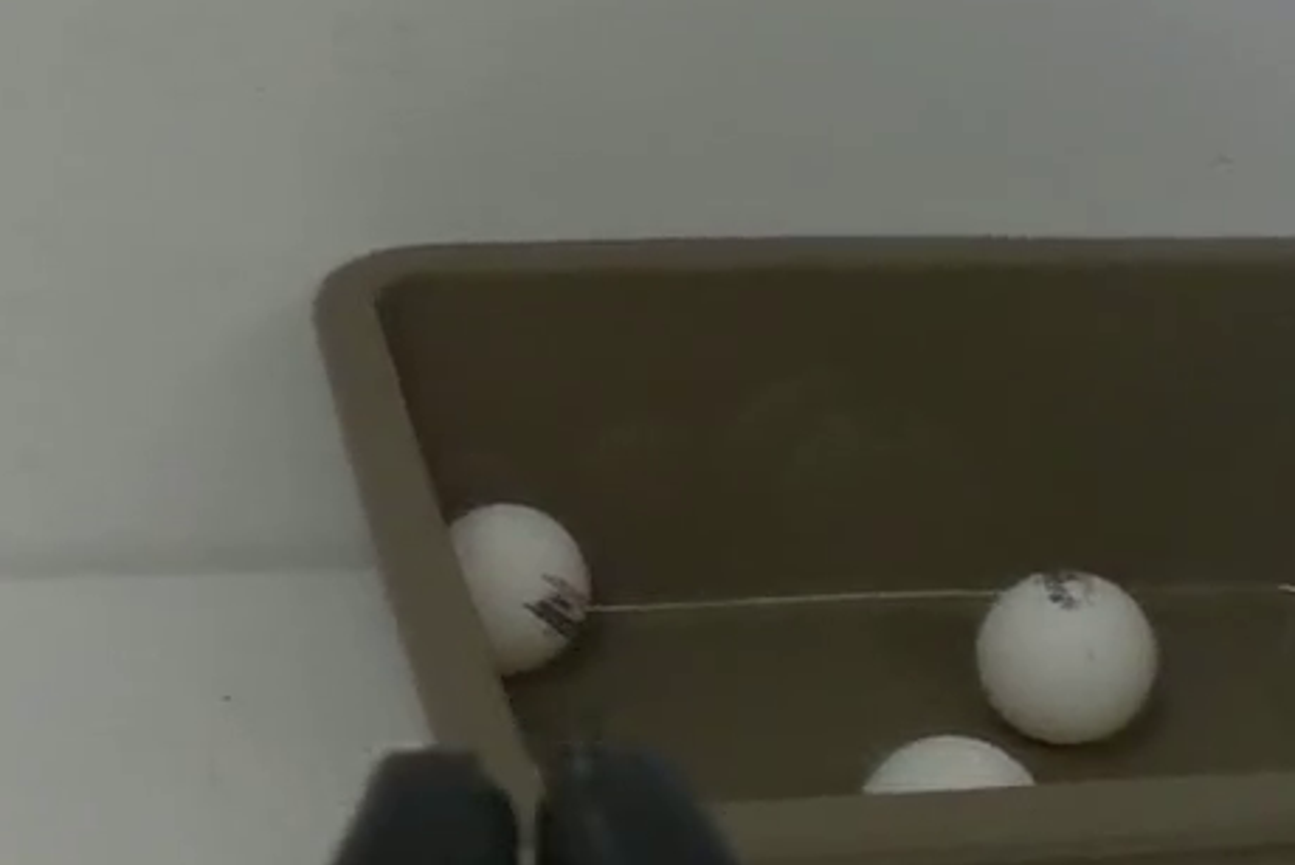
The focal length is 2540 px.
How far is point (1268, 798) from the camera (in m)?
0.424
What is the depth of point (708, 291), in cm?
58.9
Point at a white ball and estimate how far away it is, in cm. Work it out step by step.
Position in the image: (1062, 629)
Endpoints: (978, 657), (1155, 657)
Apparent size = 1155 − 978 = 177 px
Actual size ≈ 3.9 cm
Depth = focal length × actual size / apparent size = 2540 × 3.9 / 177 = 56.0 cm
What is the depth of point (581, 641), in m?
0.602
